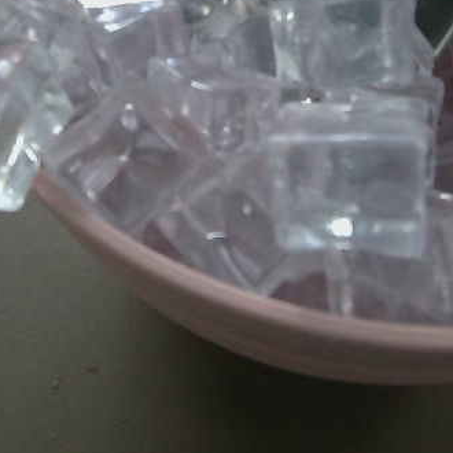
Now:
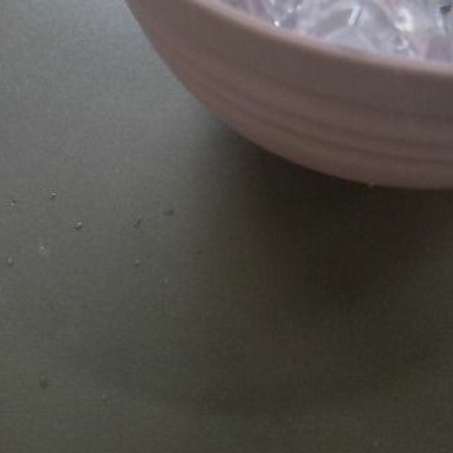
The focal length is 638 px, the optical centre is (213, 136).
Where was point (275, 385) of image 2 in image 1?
out of view
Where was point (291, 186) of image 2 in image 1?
hidden
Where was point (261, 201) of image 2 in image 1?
[196, 354]
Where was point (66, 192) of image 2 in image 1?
out of view
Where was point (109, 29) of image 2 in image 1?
hidden
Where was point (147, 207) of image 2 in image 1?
[67, 364]
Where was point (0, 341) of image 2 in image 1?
out of view
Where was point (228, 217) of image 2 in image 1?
[158, 376]
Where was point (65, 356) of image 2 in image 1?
out of view
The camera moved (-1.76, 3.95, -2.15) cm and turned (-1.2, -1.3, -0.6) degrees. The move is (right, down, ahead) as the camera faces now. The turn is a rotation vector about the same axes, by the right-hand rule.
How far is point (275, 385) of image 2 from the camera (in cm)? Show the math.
In image 1: out of view, so can't triangulate
Depth by eye ≈ 17.6 cm
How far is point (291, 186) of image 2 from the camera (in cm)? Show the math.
In image 1: hidden, so can't triangulate
Depth by eye ≈ 21.7 cm
